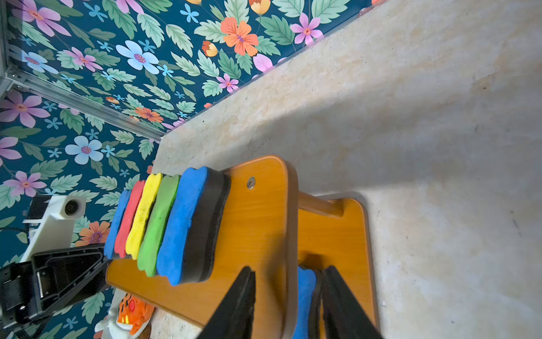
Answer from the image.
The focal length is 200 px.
The distance between the camera and the spot at (460, 99) comes out to 18.5 centimetres.
From the look of it, the spot at (411, 44) is 23.3 centimetres from the camera.
The spot at (154, 291) has a depth from the camera of 18.1 centimetres.
